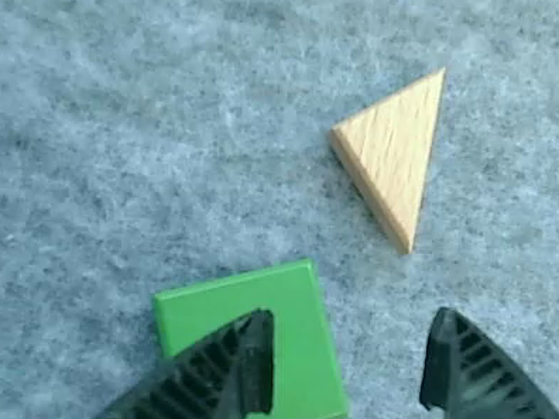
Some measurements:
Prompt: How far from the camera would you say the point at column 98, row 398 is?
Response: 136 mm

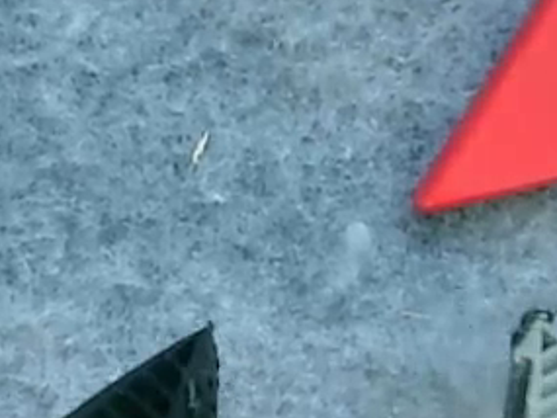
Prompt: How far from the camera would you say the point at column 485, row 122 is?
Response: 118 mm

